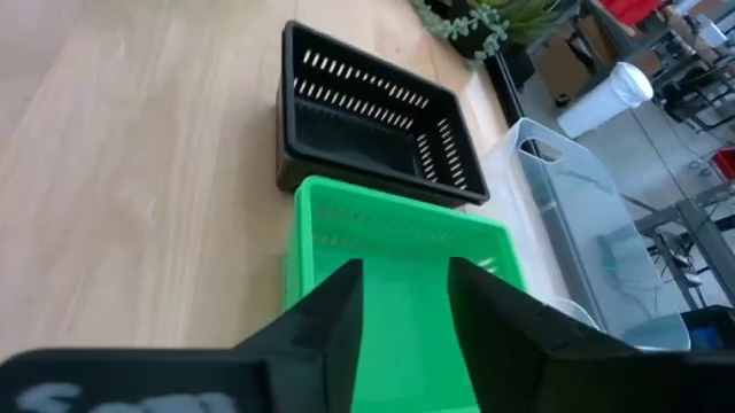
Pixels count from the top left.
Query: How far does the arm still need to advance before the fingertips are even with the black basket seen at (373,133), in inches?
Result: 9.1
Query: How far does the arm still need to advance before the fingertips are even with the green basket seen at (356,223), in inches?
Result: 4.3
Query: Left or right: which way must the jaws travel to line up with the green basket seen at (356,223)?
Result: left
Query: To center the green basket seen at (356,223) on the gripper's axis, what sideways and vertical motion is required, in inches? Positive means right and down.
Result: [-0.7, 1.2]
